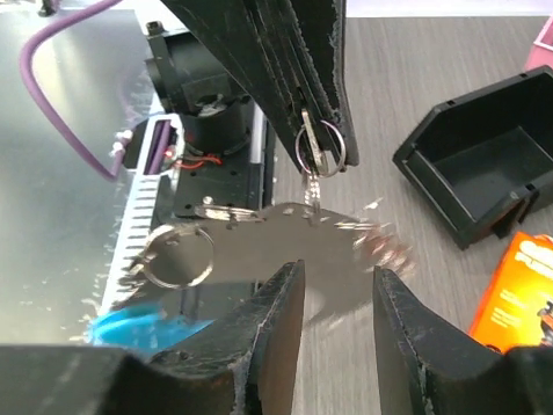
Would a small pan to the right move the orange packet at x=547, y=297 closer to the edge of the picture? No
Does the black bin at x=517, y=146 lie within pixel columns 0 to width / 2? No
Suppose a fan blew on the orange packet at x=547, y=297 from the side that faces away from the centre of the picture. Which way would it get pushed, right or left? Left
